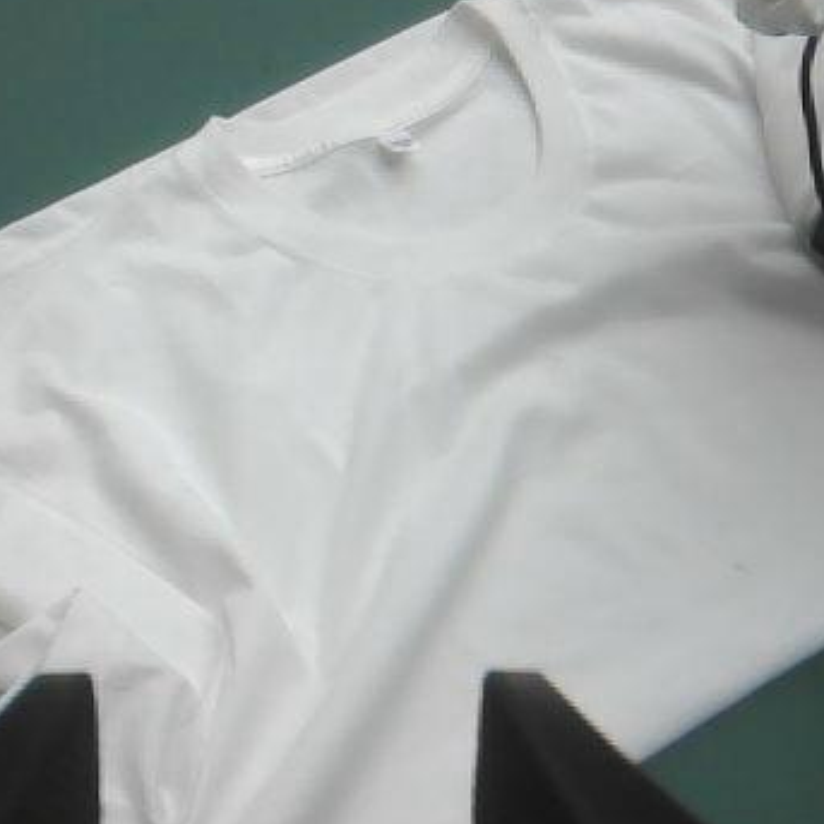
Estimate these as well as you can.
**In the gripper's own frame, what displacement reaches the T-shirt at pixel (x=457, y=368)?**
right: 7.2 centimetres, then down: 7.2 centimetres, then forward: 36.5 centimetres

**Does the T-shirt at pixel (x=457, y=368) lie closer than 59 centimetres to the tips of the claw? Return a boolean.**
true

